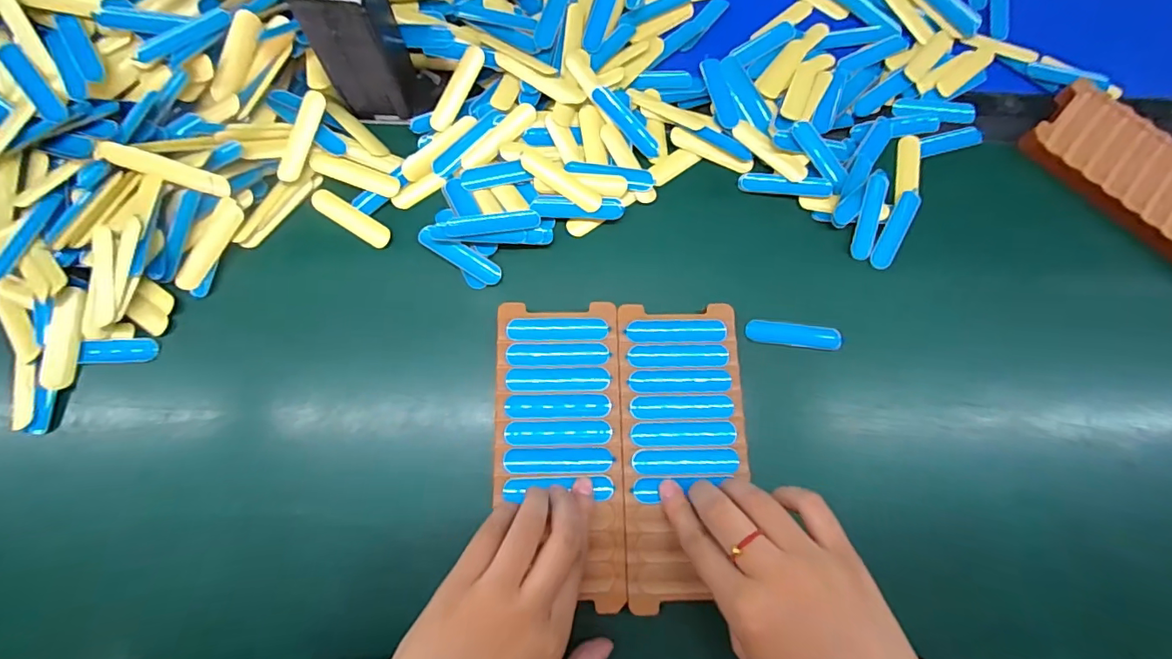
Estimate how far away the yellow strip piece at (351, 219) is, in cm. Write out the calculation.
Edge pixels: (312, 194), (389, 242)
True span ≈ 6.2 cm
Span in pixels = sqrt((389 - 312)^2 + (242 - 194)^2) = 91 px
Focal length ≈ 500 px
Distance = focal length * true span / span in pixels = 500 * 6.2 / 91 = 34.1 cm
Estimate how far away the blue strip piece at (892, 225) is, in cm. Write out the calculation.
Edge pixels: (914, 191), (876, 269)
True span ≈ 6.0 cm
Span in pixels = sqrt((914 - 876)^2 + (269 - 191)^2) = 87 px
Distance = focal length * true span / span in pixels = 500 * 6.0 / 87 = 34.5 cm
